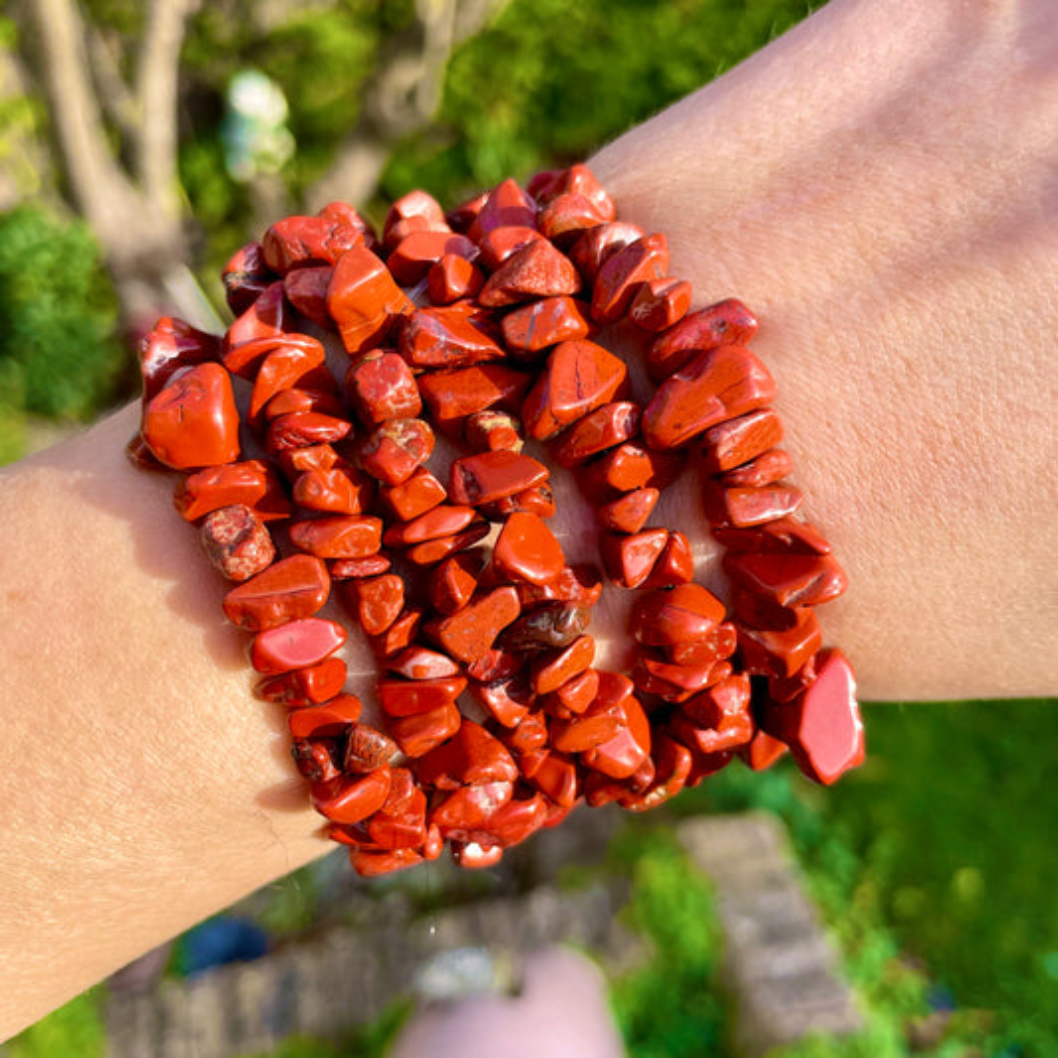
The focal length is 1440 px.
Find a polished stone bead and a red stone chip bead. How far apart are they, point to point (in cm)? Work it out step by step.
Polished stone bead: at (705, 396), depth ≈ 15.1 cm
Red stone chip bead: at (193, 419), depth ≈ 14.9 cm
Offset across the image ≈ 5.3 cm
Depth offset = 15.1 - 14.9 = 0.2 cm
Straight-line distance = √(offset across the image² + depth offset²) = √(5.3² + 0.2²) = 5.3 cm
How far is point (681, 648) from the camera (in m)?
0.16
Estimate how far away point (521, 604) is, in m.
0.15
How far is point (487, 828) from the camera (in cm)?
16.1
